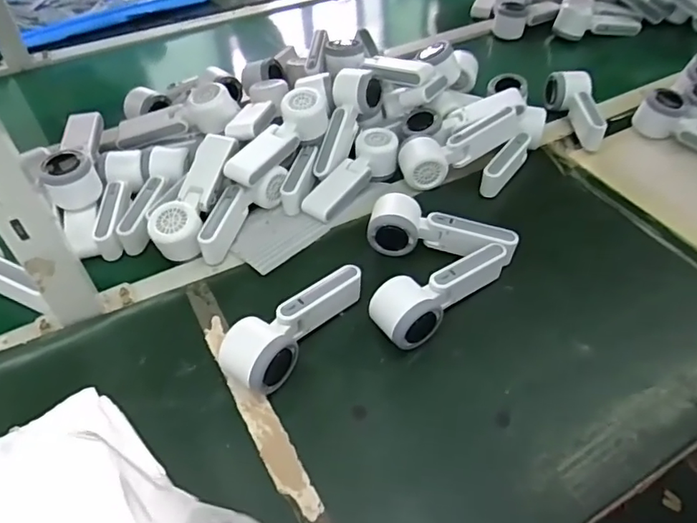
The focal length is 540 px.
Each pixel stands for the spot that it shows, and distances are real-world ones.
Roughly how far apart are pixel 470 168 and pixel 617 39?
21.88 inches

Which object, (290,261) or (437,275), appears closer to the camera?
(437,275)

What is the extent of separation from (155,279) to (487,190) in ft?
1.405

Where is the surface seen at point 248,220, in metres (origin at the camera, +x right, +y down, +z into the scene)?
(-0.128, -0.053, 0.685)

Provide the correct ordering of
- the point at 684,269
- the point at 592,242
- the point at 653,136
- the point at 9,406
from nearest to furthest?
the point at 9,406
the point at 684,269
the point at 592,242
the point at 653,136

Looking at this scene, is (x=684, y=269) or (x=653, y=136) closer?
(x=684, y=269)

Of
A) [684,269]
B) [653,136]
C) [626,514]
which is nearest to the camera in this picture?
[684,269]

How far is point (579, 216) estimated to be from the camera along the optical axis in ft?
2.304

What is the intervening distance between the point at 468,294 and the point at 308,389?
0.199m

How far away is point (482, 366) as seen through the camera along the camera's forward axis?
1.743 feet

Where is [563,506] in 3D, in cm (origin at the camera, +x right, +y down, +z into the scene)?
(17.5, 20.0, 43.7)

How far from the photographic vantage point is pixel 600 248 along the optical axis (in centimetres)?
66.8

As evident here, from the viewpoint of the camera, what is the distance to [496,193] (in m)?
0.699

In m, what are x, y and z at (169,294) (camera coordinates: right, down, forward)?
(-0.196, 0.036, 0.590)

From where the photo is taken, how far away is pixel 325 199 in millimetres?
669

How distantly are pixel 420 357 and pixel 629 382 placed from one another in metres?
0.198

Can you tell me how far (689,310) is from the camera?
54.0 centimetres

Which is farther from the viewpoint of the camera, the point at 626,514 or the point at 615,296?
the point at 626,514

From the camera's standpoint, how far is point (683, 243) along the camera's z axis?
0.637 meters

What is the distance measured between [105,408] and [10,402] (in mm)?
111

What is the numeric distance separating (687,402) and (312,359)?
1.167ft

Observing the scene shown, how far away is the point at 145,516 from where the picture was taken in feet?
0.930

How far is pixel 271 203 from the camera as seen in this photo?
2.267ft
